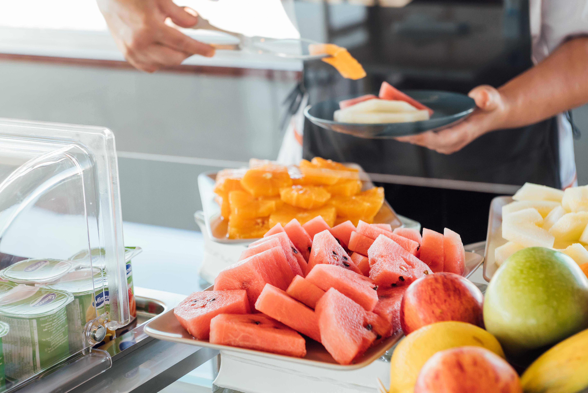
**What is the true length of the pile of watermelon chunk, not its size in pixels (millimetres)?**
about 276 mm

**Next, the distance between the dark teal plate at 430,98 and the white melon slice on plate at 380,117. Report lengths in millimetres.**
about 85 mm

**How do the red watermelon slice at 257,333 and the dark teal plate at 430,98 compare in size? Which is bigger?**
the dark teal plate

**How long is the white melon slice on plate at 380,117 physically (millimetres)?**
about 132 mm

